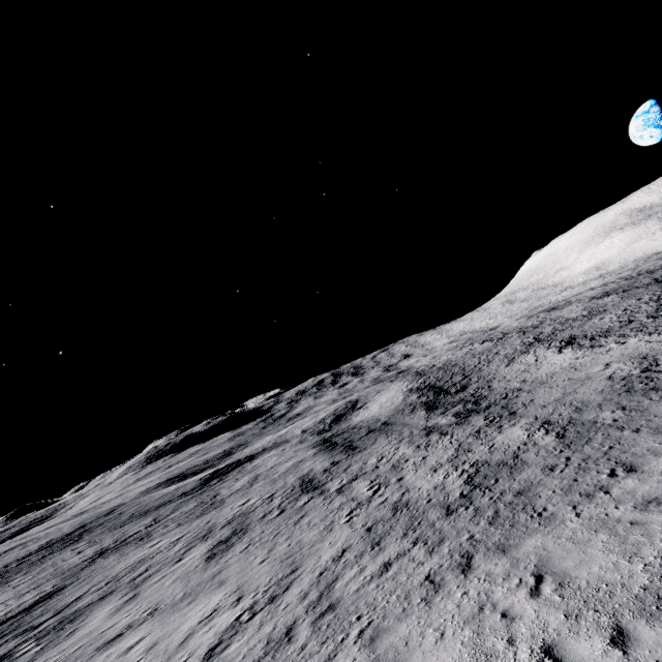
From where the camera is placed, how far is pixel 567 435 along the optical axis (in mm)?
16531

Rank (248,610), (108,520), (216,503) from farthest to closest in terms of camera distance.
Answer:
(108,520), (216,503), (248,610)

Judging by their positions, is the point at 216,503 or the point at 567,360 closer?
the point at 216,503

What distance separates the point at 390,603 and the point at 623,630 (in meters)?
5.24

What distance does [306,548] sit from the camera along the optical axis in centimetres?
1532

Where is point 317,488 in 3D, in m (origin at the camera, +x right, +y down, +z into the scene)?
(-1.07, 12.05, 25.28)

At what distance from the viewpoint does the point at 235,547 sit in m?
19.8

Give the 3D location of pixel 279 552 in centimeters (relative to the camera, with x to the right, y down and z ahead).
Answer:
(-252, 1093, 1631)

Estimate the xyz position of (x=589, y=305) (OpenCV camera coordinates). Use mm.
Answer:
(48121, -4725, 61719)

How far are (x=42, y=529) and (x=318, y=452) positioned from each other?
2908 inches

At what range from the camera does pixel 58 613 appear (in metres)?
21.0

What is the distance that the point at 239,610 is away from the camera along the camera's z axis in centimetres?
1205

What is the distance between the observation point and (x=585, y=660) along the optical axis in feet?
16.2

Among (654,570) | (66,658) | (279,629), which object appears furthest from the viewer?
(66,658)

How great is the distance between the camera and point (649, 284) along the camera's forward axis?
57.2 metres

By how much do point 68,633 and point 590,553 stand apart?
24331mm

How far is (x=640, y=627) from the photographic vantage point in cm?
511

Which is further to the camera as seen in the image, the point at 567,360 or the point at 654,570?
the point at 567,360

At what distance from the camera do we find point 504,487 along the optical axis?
13375 millimetres

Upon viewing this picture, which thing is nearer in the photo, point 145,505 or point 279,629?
point 279,629

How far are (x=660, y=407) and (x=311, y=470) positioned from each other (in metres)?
25.6

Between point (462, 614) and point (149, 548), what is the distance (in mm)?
29740

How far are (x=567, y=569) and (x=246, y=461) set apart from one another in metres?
53.9
